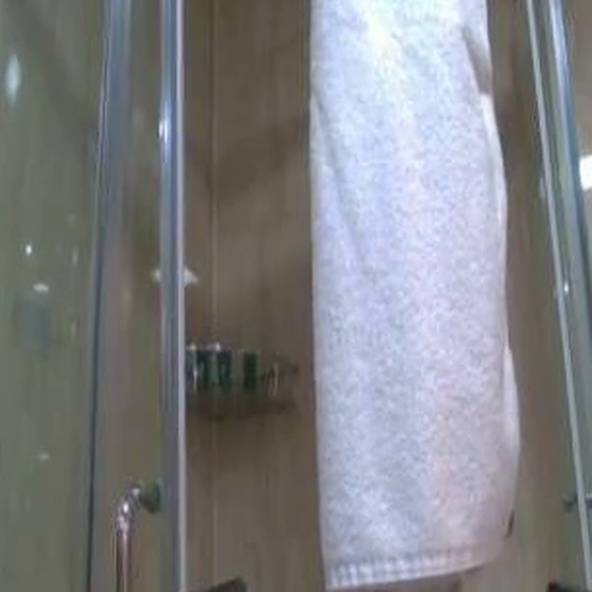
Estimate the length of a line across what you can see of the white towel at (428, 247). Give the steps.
True span ~ 16.1 cm
Edge pixels: (315, 252), (506, 245)
Span in the image = sqrt((506 - 315)**2 + (252 - 245)**2) = 191 px
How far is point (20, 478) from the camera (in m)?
0.581
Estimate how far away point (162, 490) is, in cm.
56.2
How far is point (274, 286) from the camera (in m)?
1.479
